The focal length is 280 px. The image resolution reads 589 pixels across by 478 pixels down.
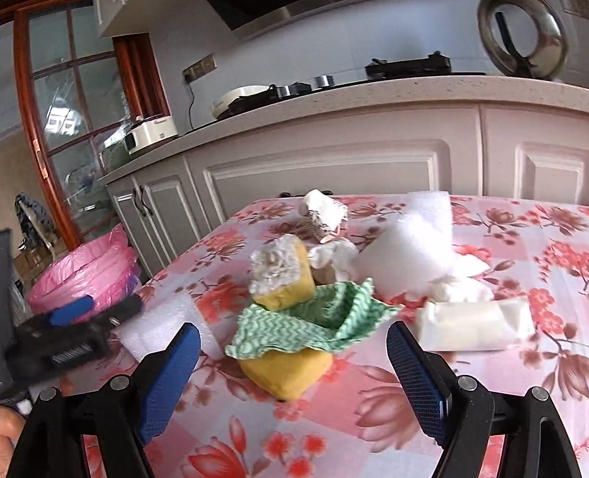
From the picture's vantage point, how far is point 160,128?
3.957ft

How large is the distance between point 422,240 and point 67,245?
158.0 cm

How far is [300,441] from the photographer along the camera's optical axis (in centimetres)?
14.7

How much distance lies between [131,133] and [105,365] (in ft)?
4.121

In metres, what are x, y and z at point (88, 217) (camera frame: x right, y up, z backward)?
(-1.147, 0.138, -1.238)

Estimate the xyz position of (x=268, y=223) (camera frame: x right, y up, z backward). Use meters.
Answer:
(-0.046, 0.029, -0.494)

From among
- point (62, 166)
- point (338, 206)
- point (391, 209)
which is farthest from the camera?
point (62, 166)

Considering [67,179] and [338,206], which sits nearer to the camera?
[338,206]

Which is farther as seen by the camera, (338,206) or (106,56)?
(106,56)

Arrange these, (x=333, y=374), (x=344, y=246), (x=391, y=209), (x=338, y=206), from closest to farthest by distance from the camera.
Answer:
1. (x=333, y=374)
2. (x=344, y=246)
3. (x=338, y=206)
4. (x=391, y=209)

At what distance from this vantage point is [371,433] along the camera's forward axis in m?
0.140

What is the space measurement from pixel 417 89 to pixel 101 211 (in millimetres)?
1605

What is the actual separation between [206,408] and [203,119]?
4.904 ft

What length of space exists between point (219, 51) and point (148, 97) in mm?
621

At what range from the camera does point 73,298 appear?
12.54 inches

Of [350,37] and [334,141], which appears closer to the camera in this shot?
[334,141]

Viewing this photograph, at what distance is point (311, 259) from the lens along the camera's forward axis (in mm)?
272

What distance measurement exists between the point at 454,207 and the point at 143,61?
185.5 cm

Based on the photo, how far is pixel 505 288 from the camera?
0.207 m

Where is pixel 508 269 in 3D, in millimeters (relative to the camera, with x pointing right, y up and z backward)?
(225, -29, -228)

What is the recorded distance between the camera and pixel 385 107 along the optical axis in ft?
1.377

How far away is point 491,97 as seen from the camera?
296mm

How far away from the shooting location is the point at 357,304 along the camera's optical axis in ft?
0.611
